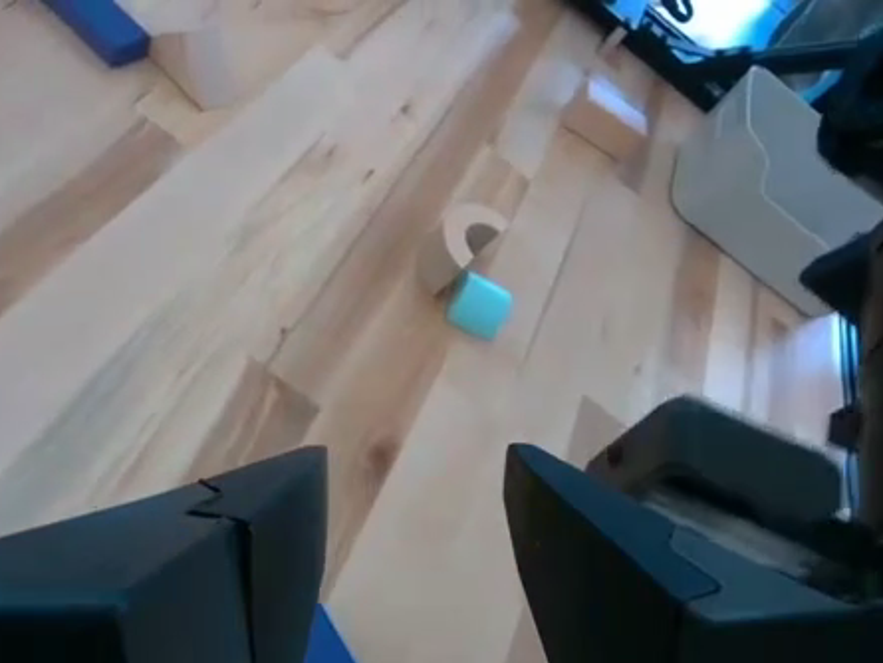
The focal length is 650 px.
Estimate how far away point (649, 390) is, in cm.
41.9
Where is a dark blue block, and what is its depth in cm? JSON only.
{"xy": [110, 38], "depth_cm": 33.5}
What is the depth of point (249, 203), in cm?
34.2
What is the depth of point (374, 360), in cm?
33.2
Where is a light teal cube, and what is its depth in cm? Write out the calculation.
Location: (481, 304)
Edges: (453, 294), (505, 319)
Size in pixels = √((505 - 453)² + (319 - 294)²) = 58 px
Real size ≈ 3.4 cm
Distance = focal length · real size / size in pixels = 650 · 3.4 / 58 = 38.1 cm
